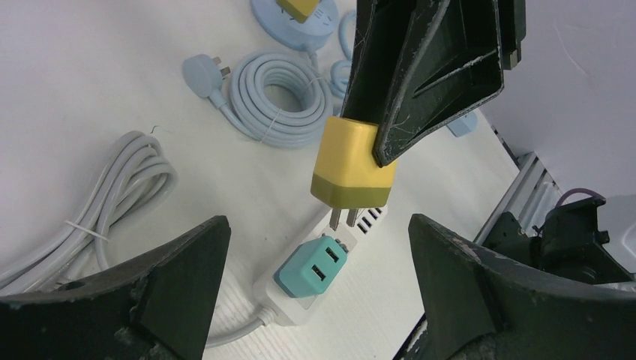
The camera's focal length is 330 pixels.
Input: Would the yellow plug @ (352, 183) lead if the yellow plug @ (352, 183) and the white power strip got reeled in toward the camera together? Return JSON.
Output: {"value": "yes"}
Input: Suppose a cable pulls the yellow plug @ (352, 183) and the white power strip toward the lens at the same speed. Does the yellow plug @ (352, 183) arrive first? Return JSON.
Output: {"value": "yes"}
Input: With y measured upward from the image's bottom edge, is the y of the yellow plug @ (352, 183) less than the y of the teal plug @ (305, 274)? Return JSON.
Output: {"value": "no"}
